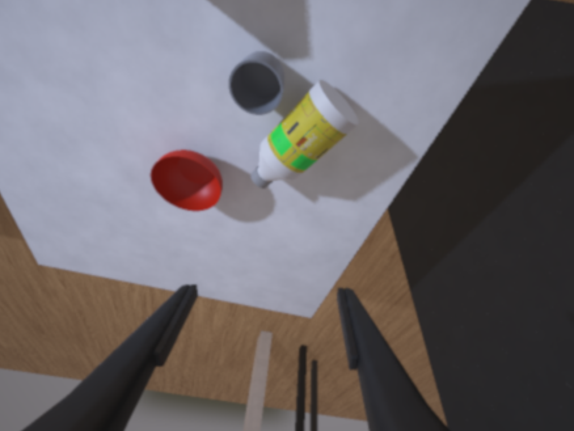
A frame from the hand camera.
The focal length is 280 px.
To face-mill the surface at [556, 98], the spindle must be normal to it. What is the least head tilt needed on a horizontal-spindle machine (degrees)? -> 0°
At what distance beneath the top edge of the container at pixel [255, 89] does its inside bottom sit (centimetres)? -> 4.6 centimetres
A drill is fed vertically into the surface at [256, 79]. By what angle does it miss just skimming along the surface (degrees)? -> 90°
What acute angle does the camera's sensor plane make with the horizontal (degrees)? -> 44°
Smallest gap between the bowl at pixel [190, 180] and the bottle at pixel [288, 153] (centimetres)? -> 4.4 centimetres
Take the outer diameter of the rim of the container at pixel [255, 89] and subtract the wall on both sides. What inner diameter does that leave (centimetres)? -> 5.3 centimetres
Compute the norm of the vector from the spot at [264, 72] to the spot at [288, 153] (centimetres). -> 10.0 centimetres
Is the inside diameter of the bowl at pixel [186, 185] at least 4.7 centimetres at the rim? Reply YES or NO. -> YES
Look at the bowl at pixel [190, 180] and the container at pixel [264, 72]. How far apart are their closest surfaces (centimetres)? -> 10.0 centimetres
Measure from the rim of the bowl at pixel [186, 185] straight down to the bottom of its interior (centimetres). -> 4.1 centimetres
